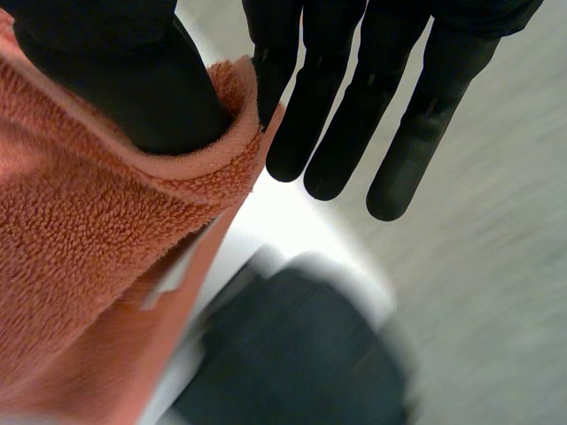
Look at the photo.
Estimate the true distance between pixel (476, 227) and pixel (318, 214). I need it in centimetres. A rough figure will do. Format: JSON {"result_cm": 26}
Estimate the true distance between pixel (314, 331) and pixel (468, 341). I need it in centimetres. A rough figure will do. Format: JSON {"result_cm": 50}
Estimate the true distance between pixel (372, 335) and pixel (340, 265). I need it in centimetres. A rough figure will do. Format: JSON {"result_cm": 25}
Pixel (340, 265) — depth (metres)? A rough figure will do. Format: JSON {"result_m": 0.58}
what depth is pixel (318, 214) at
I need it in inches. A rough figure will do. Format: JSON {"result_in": 25}
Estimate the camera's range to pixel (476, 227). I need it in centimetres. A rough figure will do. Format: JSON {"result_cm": 57}
